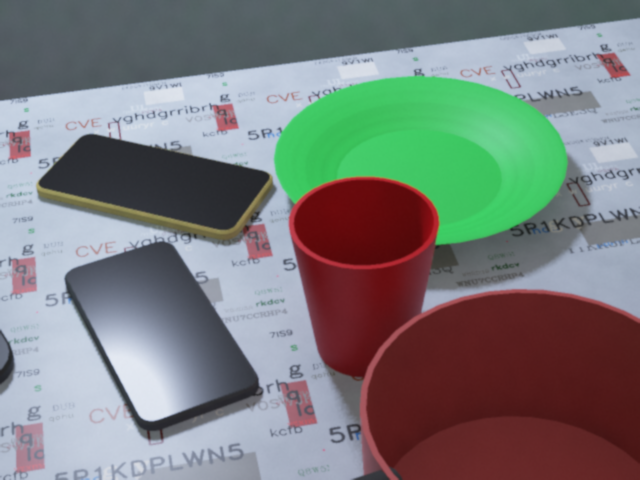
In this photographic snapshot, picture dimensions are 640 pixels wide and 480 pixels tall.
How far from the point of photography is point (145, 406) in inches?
30.27

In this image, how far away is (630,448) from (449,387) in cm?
10.4

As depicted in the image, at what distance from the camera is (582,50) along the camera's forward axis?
3.532 ft

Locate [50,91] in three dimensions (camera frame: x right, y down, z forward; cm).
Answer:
(-26.2, -14.4, 129.8)

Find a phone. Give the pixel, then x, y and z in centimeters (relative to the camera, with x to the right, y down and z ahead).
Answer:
[160,336], at (-9.7, 5.9, 81.5)

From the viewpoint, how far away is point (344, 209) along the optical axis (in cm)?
79.7

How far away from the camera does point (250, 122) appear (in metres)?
1.011

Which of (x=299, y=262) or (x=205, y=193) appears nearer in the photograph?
(x=299, y=262)

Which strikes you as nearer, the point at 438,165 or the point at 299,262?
the point at 299,262

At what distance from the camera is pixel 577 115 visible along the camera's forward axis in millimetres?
1004

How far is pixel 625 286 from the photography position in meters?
0.850

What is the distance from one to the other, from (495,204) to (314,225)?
0.573 feet

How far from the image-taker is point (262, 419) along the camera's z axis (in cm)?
76.9

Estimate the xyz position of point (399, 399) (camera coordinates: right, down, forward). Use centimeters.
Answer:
(4.2, 8.5, 70.9)

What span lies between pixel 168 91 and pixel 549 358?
442 millimetres

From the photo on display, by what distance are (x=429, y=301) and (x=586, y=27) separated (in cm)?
37.0

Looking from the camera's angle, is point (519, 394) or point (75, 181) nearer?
point (519, 394)

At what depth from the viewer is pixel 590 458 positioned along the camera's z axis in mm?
733
